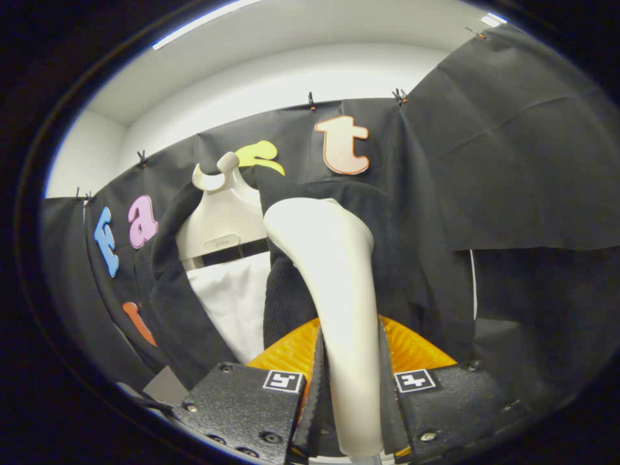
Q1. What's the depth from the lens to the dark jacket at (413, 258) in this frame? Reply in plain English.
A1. I'd estimate 19.8 cm.

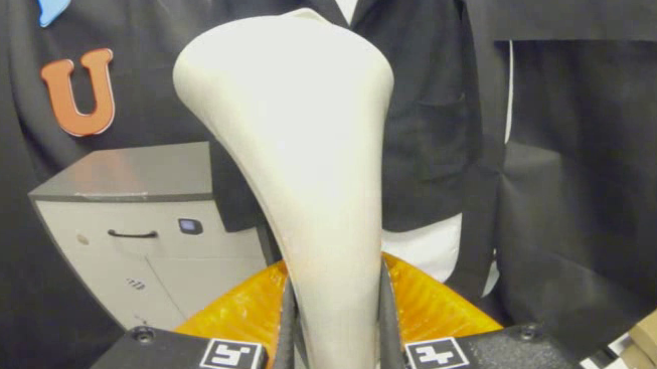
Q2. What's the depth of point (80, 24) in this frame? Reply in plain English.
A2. I'd estimate 64.9 cm.

